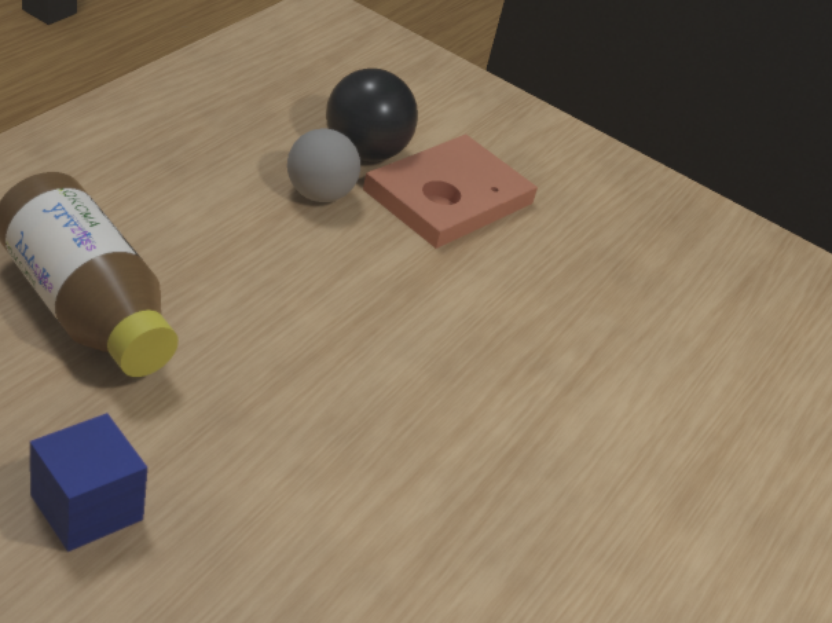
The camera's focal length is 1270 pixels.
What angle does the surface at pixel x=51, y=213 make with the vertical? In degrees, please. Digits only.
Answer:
71
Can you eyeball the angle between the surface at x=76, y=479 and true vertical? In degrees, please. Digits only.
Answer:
90
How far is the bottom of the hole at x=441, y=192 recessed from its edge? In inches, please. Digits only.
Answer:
0.5
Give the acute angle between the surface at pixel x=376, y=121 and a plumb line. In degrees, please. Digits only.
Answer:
25
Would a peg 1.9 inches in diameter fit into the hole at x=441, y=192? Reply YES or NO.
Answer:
NO
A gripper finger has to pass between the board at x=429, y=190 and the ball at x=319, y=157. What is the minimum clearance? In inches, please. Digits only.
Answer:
0.3
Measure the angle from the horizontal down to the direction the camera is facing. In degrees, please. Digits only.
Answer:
41
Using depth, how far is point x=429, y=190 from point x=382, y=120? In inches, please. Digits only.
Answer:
2.1
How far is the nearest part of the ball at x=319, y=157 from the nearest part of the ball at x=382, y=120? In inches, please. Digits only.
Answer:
0.3
